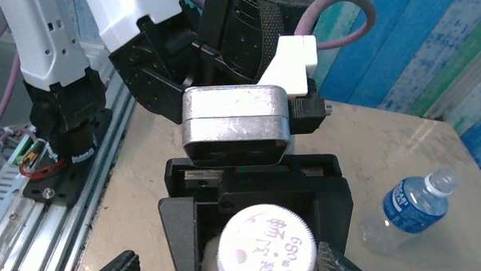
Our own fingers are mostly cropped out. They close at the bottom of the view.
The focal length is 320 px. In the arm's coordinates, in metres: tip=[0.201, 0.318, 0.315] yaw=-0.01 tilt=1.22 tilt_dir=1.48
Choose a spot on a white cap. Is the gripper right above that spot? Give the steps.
White cap: pixel (267, 259)
Spot straight below the gripper: (228, 265)
Gap right in the image ≈ 0.011 m
Gap up in the image ≈ 0.000 m
Image right, in the arm's axes = (cos(yaw), sin(yaw)) = (cos(-0.01), sin(-0.01)) = (1.000, -0.010)
Image up, in the arm's axes = (-sin(yaw), cos(yaw)) = (0.010, 1.000)
Move = gap right · image right + gap up · image up = 0.011 · (1.000, -0.010) + 0.000 · (0.010, 1.000) = (0.011, 0.000) m
New position = tip + move = (0.201, 0.318) + (0.011, 0.000) = (0.212, 0.318) m
Length of the move = √(0.011² + 0.000²) = 0.011 m
Lined up (within 0.02 m)? 0.011 < 0.02, so yes
